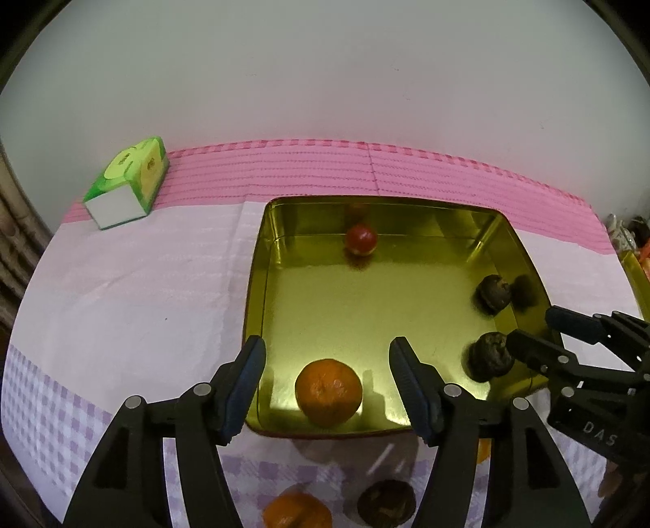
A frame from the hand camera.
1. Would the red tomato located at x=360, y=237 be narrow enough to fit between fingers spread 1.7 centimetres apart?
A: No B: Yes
A
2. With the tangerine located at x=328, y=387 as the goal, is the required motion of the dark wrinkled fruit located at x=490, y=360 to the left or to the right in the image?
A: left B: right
A
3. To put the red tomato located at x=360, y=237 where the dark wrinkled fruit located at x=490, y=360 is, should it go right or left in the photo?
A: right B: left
A
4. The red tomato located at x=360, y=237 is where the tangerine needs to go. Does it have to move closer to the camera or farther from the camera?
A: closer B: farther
B
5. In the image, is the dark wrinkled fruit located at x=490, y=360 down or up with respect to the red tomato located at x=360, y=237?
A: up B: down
B
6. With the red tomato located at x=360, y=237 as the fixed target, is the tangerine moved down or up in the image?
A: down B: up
B
